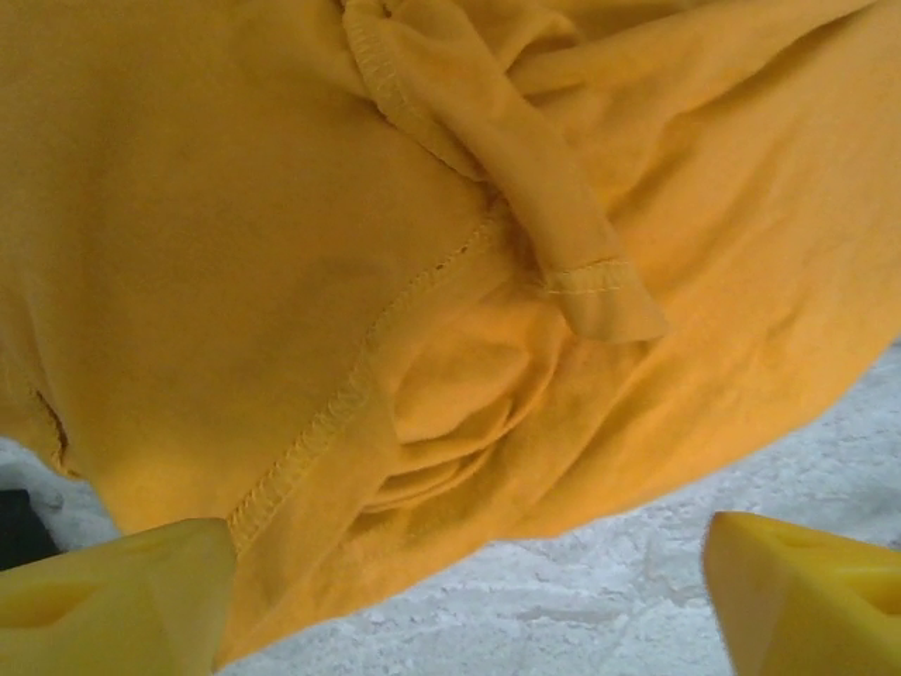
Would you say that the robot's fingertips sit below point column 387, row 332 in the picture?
yes
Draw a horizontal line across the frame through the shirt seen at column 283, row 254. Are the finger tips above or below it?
below
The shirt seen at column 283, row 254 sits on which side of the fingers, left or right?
left
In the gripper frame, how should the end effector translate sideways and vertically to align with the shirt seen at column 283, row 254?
left 4.0 cm, then up 3.7 cm
